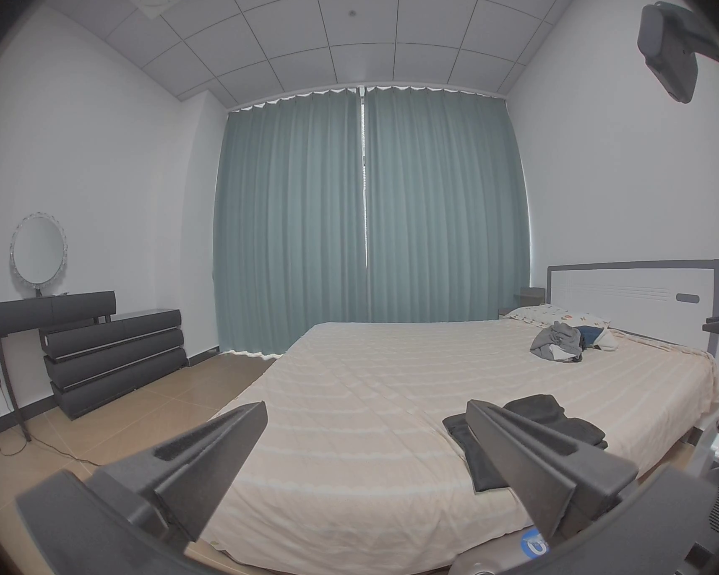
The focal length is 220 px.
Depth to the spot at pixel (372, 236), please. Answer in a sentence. From the lens, the spot at pixel (372, 236) is about 197.5 cm away.
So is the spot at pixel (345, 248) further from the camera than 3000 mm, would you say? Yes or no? no
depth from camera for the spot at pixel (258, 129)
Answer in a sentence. In this image, the depth of the spot at pixel (258, 129) is roughly 203.3 cm.
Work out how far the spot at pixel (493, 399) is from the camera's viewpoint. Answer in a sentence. The range from the camera to the spot at pixel (493, 399) is 48.7 cm.
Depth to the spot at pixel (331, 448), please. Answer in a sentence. From where the picture was taken, the spot at pixel (331, 448) is about 35.7 cm away.
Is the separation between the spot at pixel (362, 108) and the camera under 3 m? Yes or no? yes
